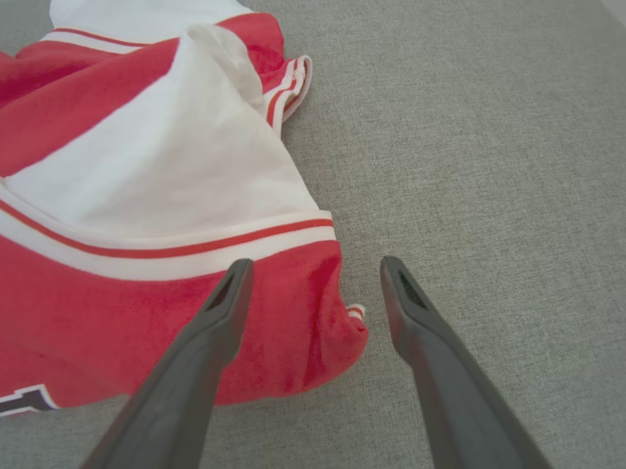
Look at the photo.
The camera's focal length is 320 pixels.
Would the spot at (77, 443) be more than 8 centimetres from the camera in this shot?
yes
What distance is the spot at (460, 423) from the camera at?
about 5.7 centimetres
I want the one farther from the camera, the spot at (364, 233) or the spot at (113, 50).
the spot at (113, 50)
